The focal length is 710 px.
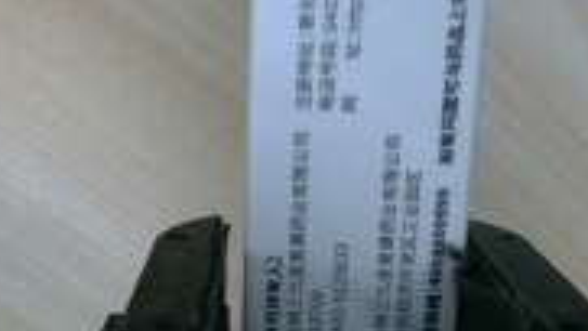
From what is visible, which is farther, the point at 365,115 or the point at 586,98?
the point at 586,98

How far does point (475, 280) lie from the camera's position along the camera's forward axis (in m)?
0.088

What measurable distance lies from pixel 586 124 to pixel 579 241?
1.22 inches

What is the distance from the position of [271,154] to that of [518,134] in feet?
0.382

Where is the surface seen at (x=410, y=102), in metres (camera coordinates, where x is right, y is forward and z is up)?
(0.014, 0.085, 0.007)

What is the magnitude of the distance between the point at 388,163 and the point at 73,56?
4.53 inches

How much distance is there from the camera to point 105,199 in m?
0.181

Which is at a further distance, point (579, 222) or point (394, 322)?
point (579, 222)

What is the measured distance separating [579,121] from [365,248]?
0.120m

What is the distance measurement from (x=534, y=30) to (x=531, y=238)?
5.3cm

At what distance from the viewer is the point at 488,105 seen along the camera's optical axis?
0.183 meters

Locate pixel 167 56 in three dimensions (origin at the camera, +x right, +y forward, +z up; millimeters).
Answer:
(-31, 177, 27)

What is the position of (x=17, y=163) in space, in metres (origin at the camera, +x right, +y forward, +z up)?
(-0.070, 0.178, 0.000)

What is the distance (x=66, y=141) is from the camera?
0.585 feet

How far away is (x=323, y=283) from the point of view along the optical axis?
0.086 meters

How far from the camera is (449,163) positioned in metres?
0.086

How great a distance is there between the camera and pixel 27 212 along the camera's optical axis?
18.0 cm

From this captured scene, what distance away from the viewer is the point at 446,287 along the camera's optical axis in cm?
8.7

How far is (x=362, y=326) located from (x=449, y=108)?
0.093 feet

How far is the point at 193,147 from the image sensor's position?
18.0 centimetres

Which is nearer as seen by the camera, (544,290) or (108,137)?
(544,290)
